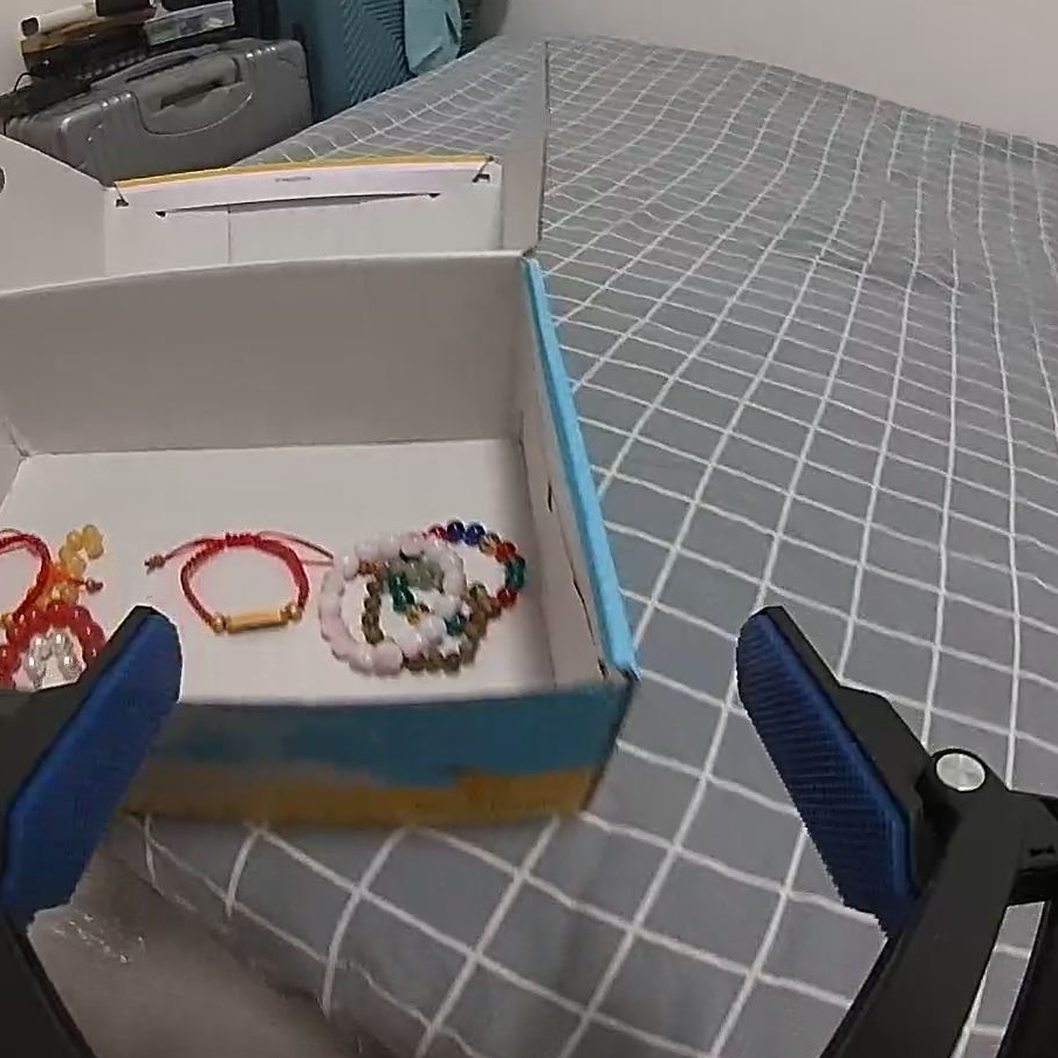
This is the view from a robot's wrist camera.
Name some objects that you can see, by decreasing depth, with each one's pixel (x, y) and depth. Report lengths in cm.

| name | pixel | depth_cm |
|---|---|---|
| gray suitcase | [221, 104] | 89.4 |
| red string bracelet | [296, 552] | 35.8 |
| multicolored bead bracelet | [421, 612] | 32.1 |

